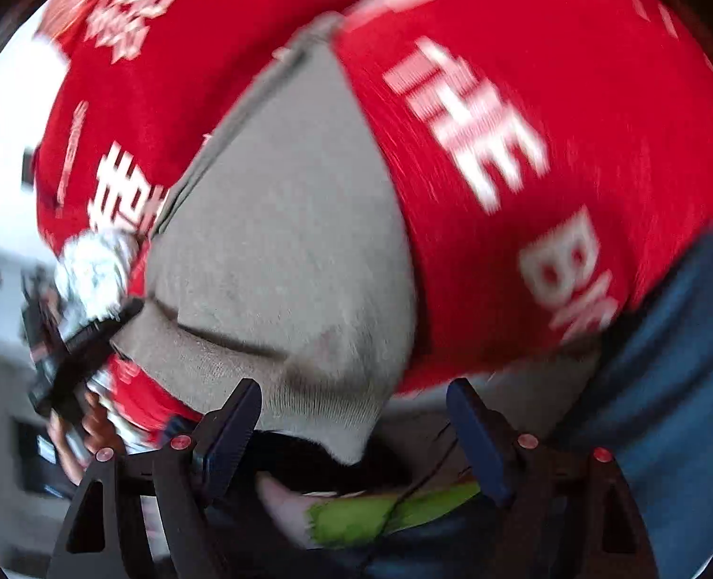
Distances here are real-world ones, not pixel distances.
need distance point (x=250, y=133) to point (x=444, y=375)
26.3 cm.
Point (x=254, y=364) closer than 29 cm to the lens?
Yes.
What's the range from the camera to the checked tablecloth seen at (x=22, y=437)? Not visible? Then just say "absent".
absent
